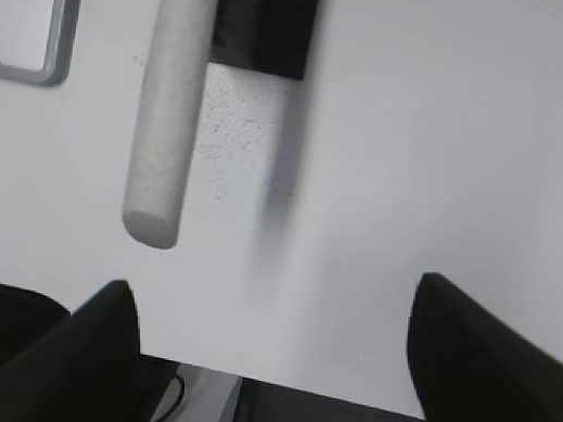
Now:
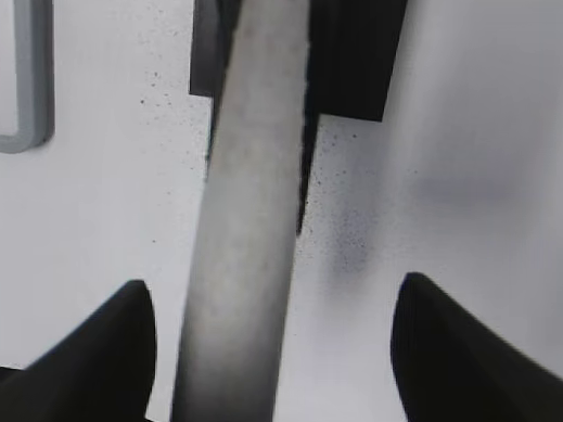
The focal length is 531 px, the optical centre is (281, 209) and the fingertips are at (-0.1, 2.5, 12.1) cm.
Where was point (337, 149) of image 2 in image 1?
[273, 102]
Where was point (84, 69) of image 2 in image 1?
[99, 27]
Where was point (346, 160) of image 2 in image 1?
[279, 111]
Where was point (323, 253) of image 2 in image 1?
[259, 185]
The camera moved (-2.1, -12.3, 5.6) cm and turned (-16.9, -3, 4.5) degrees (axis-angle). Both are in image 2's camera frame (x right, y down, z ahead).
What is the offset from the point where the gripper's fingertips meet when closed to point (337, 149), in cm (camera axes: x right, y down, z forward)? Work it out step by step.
Same point in image 1: (273, 102)
Lens distortion: small
Without the rotation = (273, 102) rotated by (16.9, 3, -4.5) degrees = (286, -77)
Parallax in y = -77 - 149 = -226 px
Pixels from centre = -77 - 209 = -286 px
Depth = (focal length * move down - pixels from centre * move ahead) / parallax = (531 * (-12.3) - (-286) * 5.6) / (-226) = (-6531.3 - (-1601.6)) / (-226) = -4929.7 / (-226) = 21.8 cm
Right of the camera = (x - centre x) * depth / focal length = (337 - 281) * 21.8 / 531 = 2.3 cm
Down from the camera = (y - centre y) * depth / focal length = (149 - 209) * 21.8 / 531 = -2.5 cm
Offset = (right, down, depth) - fingertips = (2.3, -2.5, 21.8) - (-0.1, 2.5, 12.1) = (2.4, -5.0, 9.7) cm
Between the fingers? no
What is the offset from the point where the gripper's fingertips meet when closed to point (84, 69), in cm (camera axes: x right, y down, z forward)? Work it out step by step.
Same point in image 1: (99, 27)
Lens distortion: small
Without the rotation = (99, 27) rotated by (16.9, 3, -4.5) degrees = (81, -151)
Parallax in y = -151 - 69 = -220 px
Pixels from centre = -151 - 209 = -360 px
Depth = (focal length * move down - pixels from centre * move ahead) / parallax = (531 * (-12.3) - (-360) * 5.6) / (-220) = (-6531.3 - (-2016)) / (-220) = -4515.3 / (-220) = 20.5 cm
Right of the camera = (x - centre x) * depth / focal length = (84 - 281) * 20.5 / 531 = -7.6 cm
Down from the camera = (y - centre y) * depth / focal length = (69 - 209) * 20.5 / 531 = -5.4 cm
Offset = (right, down, depth) - fingertips = (-7.6, -5.4, 20.5) - (-0.1, 2.5, 12.1) = (-7.5, -7.9, 8.4) cm
Between the fingers? no
